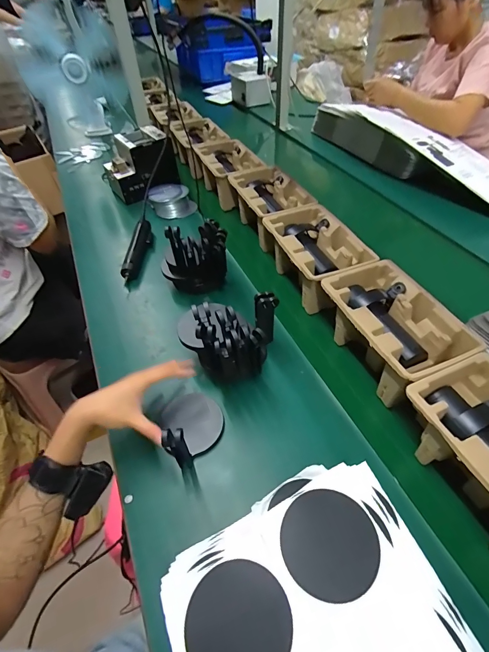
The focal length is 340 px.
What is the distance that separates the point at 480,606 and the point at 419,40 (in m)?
2.456

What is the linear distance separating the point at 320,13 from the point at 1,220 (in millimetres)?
2075

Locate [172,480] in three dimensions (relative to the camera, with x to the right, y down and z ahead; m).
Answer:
(-0.106, 0.226, 0.499)

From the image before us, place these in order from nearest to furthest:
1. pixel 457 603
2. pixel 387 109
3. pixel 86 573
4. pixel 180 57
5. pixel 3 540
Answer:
pixel 457 603 < pixel 3 540 < pixel 86 573 < pixel 387 109 < pixel 180 57

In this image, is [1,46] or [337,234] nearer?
[337,234]

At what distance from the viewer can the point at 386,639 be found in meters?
0.312

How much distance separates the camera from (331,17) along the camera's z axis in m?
1.847

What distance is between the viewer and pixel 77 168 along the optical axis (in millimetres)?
1203

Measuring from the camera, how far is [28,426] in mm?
1068

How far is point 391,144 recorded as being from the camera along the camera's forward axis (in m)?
1.004

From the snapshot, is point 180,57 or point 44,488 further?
point 180,57

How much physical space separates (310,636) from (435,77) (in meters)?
1.551

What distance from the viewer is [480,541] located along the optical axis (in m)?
0.432

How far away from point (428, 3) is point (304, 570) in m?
1.486

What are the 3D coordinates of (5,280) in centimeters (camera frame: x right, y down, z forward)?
(-60.1, -11.5, 85.7)

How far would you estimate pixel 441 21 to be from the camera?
3.385 ft

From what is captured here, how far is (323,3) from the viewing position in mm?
1793

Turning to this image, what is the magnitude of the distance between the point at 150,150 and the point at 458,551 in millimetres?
1055

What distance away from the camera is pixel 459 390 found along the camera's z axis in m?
0.488

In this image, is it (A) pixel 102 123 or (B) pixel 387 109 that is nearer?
(B) pixel 387 109

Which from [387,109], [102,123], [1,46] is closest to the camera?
[387,109]

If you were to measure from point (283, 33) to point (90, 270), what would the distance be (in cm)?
102.5

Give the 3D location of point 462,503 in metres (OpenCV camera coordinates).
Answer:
(0.290, 0.237, 0.453)
